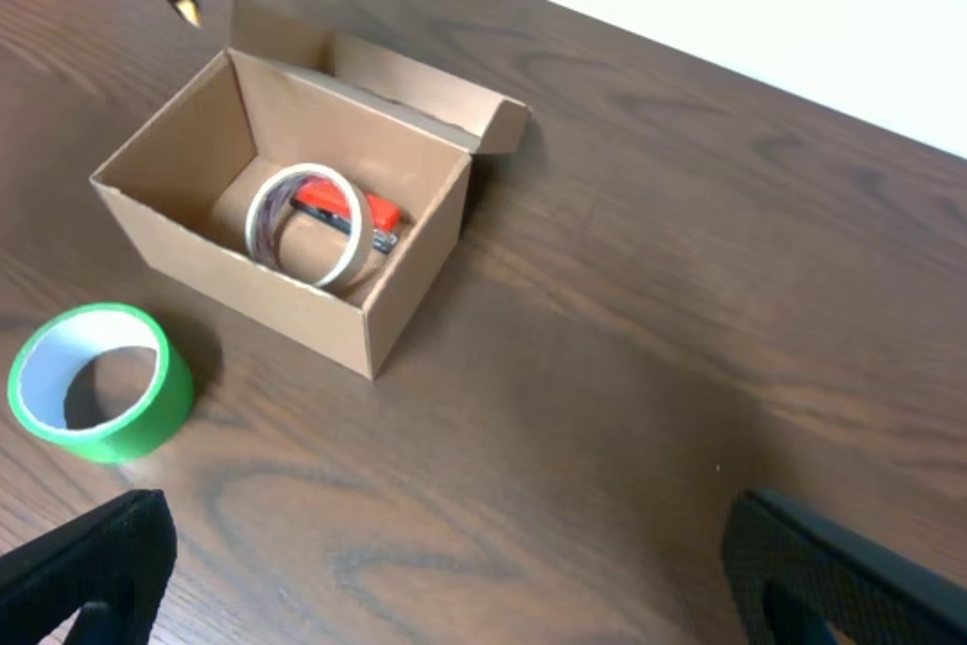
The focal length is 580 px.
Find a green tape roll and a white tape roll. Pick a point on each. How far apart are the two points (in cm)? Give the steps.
Green tape roll: pixel (101, 328), depth ≈ 37.1 cm
White tape roll: pixel (355, 251), depth ≈ 38.9 cm
Gap across the image ≈ 16.9 cm
Depth gap = 38.9 − 37.1 = 1.8 cm
Distance = √(gap across the image² + depth gap²) = √(16.9² + 1.8²) = 17.0 cm
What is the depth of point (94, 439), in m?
0.327
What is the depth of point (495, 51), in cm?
56.8
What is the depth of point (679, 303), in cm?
44.6
